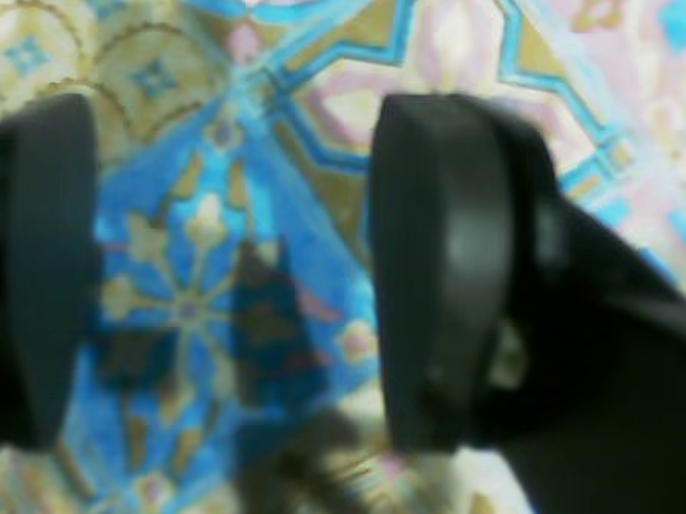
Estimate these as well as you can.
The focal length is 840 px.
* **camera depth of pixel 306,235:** 23.8 cm
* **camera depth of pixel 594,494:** 8.6 cm
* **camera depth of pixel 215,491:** 23.5 cm
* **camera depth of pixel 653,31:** 24.3 cm
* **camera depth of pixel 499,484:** 23.8 cm
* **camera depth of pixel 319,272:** 23.8 cm
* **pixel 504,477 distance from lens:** 23.8 cm
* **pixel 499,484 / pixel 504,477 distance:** 0.2 cm
